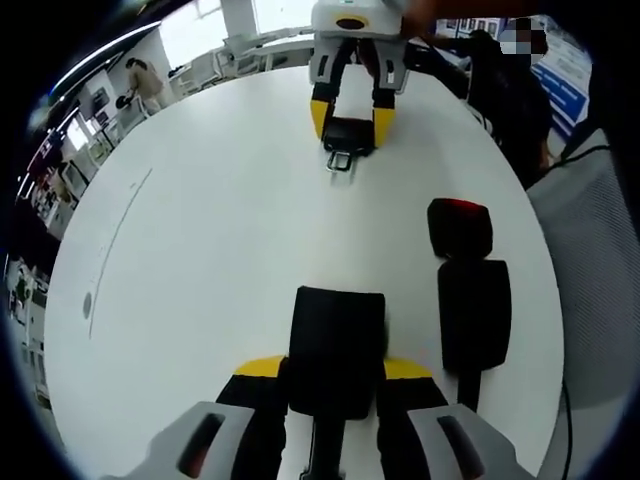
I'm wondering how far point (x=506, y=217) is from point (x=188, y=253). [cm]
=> 33.7
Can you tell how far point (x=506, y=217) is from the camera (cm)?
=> 17.6
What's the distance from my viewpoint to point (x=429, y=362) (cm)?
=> 12.7
